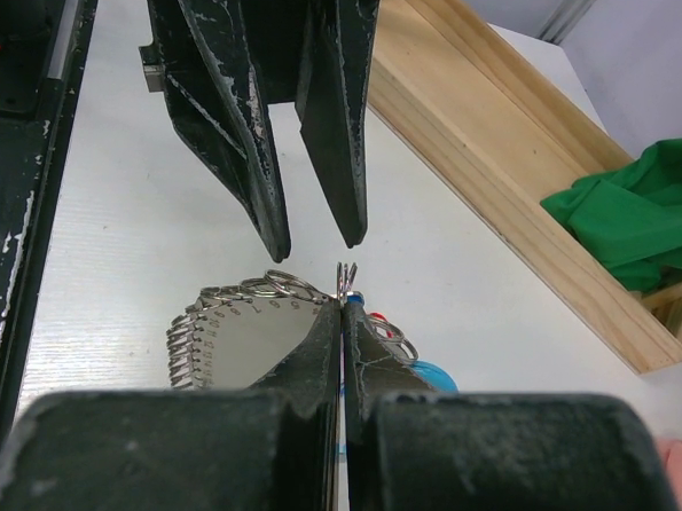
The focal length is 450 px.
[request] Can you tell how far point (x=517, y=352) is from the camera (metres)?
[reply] 0.407 m.
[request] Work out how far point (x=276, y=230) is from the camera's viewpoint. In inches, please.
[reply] 5.9 in.
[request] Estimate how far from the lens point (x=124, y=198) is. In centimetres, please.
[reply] 34.7 cm.
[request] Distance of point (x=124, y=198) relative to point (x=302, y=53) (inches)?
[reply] 9.1 in.
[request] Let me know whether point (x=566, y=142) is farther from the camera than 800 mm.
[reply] No.
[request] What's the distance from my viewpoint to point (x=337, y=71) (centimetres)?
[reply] 14.8 cm.
